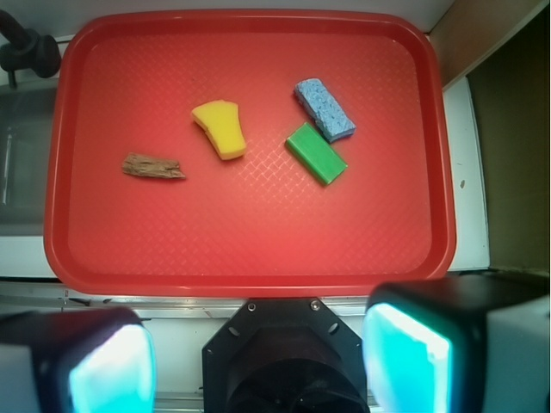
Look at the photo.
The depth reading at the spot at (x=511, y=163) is 0.254 m.
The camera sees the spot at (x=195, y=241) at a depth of 0.279 m.
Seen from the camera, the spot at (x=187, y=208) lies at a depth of 0.281 m.
